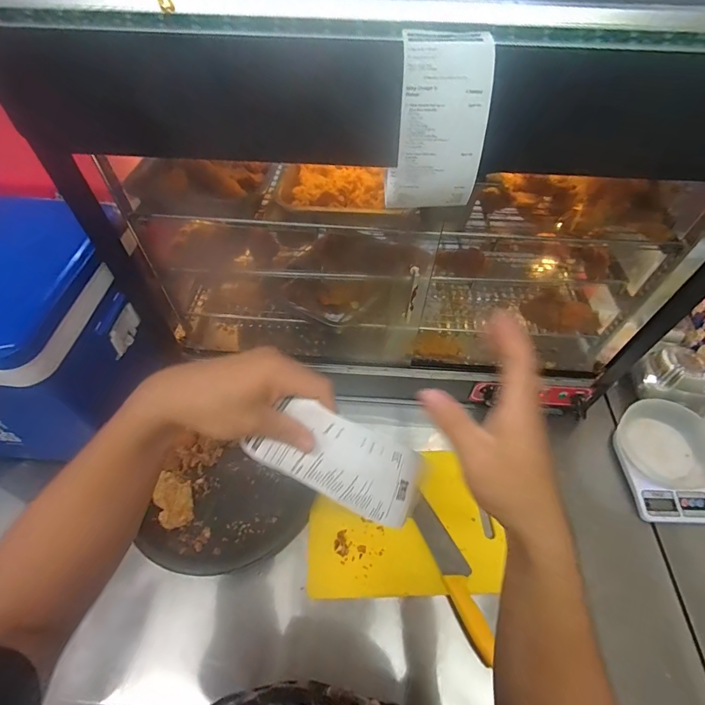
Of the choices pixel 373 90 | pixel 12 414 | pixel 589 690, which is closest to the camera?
pixel 589 690

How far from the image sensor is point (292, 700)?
1.109 ft

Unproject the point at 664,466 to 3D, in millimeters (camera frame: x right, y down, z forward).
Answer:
(594, 218, 731)

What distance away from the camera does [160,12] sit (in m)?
0.347

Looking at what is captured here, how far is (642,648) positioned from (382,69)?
3.075 ft

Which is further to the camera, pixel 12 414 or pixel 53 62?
pixel 12 414

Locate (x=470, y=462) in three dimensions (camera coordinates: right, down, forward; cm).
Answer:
(8.9, 8.3, 29.0)

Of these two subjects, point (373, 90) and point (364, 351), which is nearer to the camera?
point (373, 90)

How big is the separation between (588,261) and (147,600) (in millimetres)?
950

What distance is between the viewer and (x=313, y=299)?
31.59 inches

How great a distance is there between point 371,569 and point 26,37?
804 millimetres

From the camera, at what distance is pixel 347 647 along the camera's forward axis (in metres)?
0.725

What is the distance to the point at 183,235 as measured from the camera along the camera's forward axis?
2.247 ft

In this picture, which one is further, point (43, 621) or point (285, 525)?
point (285, 525)

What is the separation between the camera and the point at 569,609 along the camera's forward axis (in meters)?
0.266

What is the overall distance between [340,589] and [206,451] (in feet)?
1.131

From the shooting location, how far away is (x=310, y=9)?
0.348 metres

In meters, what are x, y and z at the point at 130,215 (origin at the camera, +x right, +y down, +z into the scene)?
(-0.331, -0.204, 0.574)

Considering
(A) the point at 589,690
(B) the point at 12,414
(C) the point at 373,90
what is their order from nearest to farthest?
(A) the point at 589,690, (C) the point at 373,90, (B) the point at 12,414

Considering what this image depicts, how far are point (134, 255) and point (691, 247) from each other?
0.851 m

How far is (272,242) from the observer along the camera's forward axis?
70.6 cm

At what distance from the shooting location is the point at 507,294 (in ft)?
2.879

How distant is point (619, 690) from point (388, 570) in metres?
0.440
